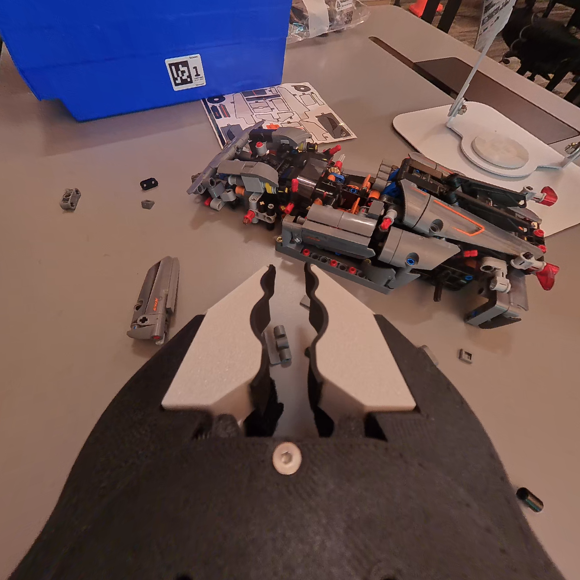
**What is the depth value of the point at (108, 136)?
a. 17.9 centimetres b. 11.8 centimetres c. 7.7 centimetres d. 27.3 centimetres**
d.

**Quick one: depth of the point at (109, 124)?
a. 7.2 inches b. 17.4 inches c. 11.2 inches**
c.

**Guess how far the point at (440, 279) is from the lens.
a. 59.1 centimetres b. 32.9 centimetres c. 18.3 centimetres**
c.

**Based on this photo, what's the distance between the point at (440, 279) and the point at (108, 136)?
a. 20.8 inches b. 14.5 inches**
b.

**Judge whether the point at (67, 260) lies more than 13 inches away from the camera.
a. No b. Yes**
a.

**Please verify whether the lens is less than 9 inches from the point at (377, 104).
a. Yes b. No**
b.

